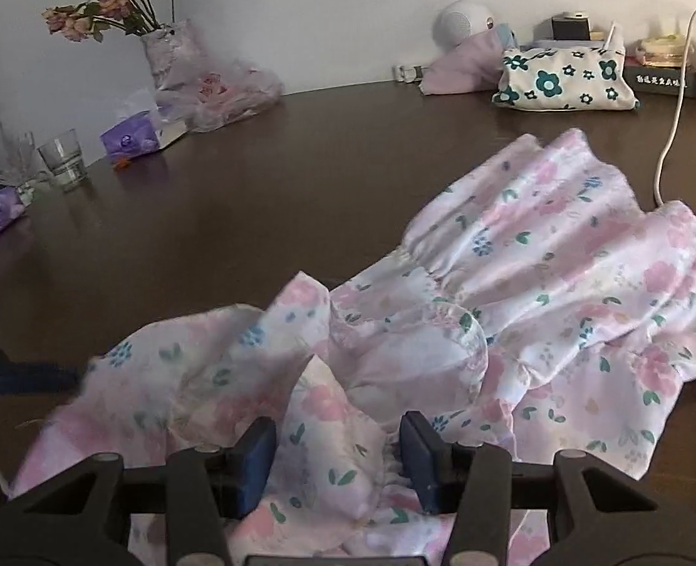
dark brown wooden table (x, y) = [277, 173]
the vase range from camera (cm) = 90.9
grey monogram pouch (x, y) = no grey monogram pouch in this image
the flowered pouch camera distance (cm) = 43.9
